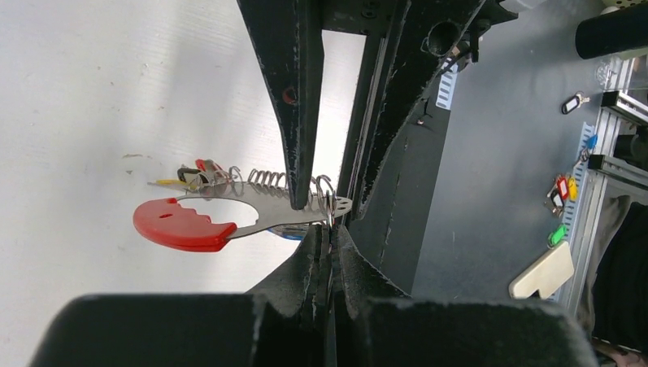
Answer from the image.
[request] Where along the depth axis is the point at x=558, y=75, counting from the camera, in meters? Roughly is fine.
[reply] 0.61 m.
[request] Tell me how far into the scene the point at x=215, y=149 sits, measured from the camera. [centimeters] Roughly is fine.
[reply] 39 cm or so.
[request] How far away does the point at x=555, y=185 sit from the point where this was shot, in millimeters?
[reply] About 635 mm.
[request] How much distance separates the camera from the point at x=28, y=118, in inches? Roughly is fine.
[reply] It's roughly 13 in from the lens.
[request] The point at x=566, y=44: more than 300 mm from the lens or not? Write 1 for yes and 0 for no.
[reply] 1
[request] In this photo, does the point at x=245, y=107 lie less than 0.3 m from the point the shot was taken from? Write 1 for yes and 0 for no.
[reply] 0
